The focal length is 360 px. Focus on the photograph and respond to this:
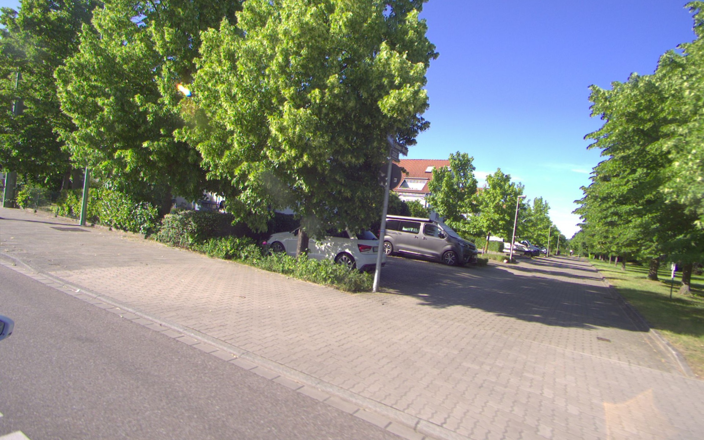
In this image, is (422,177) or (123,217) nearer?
(123,217)

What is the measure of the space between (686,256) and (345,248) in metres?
9.97

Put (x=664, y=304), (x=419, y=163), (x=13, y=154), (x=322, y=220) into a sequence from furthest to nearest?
(x=419, y=163) > (x=13, y=154) > (x=664, y=304) > (x=322, y=220)

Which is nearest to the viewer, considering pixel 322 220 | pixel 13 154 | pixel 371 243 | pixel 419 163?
pixel 322 220

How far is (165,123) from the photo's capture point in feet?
34.6

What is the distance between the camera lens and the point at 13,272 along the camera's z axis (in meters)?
6.27

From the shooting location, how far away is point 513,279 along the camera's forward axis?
14716 mm

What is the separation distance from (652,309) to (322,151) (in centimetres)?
1091

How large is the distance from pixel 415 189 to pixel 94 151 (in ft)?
148

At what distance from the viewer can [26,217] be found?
14612 millimetres

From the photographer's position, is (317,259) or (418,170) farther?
(418,170)

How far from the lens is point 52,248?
8.56 m

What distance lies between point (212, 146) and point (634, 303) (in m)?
13.4

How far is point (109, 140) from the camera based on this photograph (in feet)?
36.2

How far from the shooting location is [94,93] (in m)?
10.4

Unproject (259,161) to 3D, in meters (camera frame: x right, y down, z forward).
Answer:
(-2.15, -1.49, 8.22)

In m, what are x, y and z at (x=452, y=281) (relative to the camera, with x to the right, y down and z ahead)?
(3.16, 1.58, 11.59)

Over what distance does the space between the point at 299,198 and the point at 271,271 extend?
6.27 ft

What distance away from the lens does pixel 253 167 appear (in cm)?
750

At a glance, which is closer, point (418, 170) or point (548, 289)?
point (548, 289)

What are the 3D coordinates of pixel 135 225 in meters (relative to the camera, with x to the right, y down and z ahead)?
(-7.58, -0.15, 12.57)

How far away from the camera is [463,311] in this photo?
24.6 feet

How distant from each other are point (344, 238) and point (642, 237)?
18361 mm
